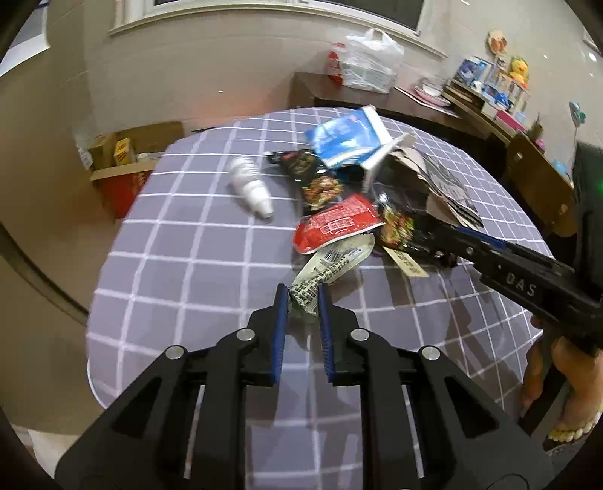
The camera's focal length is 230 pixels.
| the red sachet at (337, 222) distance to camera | 6.1in |
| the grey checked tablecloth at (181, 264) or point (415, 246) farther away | point (415, 246) |
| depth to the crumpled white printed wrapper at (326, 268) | 5.4in |
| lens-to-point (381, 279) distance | 6.3in |
